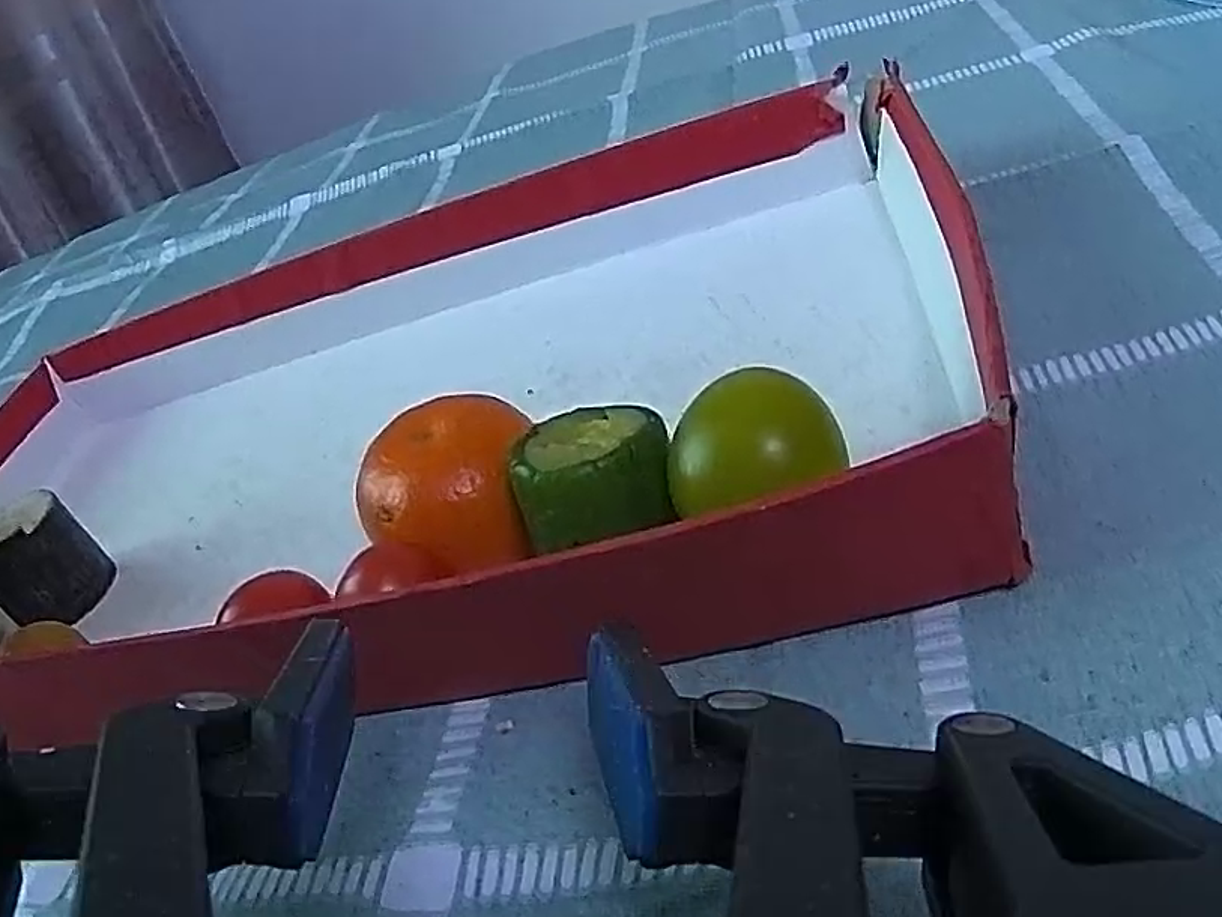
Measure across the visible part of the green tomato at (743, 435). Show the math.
True size ≈ 3.1 cm
Opposite edges: (667, 460), (829, 408)
Size in pixels = √((829 - 667)² + (460 - 408)²) = 170 px
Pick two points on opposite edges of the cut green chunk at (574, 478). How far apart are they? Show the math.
True size ≈ 3.1 cm
Opposite edges: (512, 494), (667, 455)
Size in pixels = √((667 - 512)² + (494 - 455)²) = 160 px
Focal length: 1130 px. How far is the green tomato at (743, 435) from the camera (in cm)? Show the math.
Distance = focal length · true size / size in pixels = 1130 · 3.1 / 170 = 20.6 cm
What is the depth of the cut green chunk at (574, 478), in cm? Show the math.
Distance = focal length · true size / size in pixels = 1130 · 3.1 / 160 = 21.9 cm
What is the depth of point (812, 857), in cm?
6.9
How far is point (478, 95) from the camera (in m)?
0.662
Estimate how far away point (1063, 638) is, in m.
0.162
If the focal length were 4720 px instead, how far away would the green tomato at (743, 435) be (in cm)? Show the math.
Distance = focal length · true size / size in pixels = 4720 · 3.1 / 170 = 86.1 cm
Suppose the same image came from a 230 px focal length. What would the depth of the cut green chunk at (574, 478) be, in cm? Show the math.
Distance = focal length · true size / size in pixels = 230 · 3.1 / 160 = 4.5 cm
